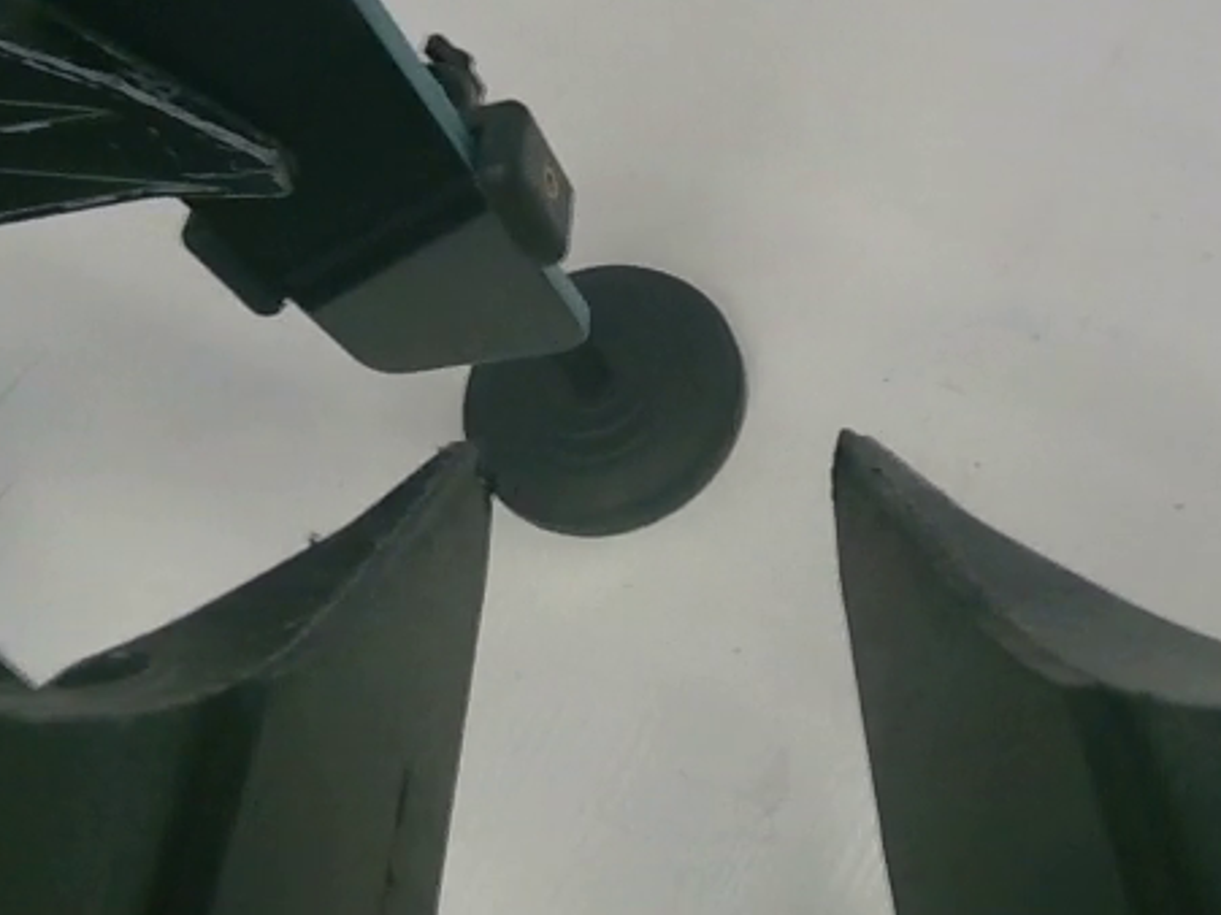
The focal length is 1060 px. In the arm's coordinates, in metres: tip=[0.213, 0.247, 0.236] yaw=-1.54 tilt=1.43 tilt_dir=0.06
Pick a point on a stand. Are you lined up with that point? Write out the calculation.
Stand: pixel (607, 404)
Going straight down, the gripper lands at: (816, 746)
Gap right in the picture: about -0.067 m
Gap up in the picture: about 0.121 m
Picture right, in the arm's axes = (cos(yaw), sin(yaw)) = (cos(-1.54), sin(-1.54)) = (0.031, -1.000)
Picture up, in the arm's axes = (-sin(yaw), cos(yaw)) = (1.000, 0.031)
Move = gap right * picture right + gap up * picture up = -0.067 * (0.031, -1.000) + 0.121 * (1.000, 0.031) = (0.119, 0.071) m
Goal = tip + move = (0.213, 0.247) + (0.119, 0.071) = (0.332, 0.318) m
Distance to move = sqrt(0.119^2 + 0.071^2) = 0.139 m
Lined up (within 0.02 m)? 0.139 >= 0.02, so no
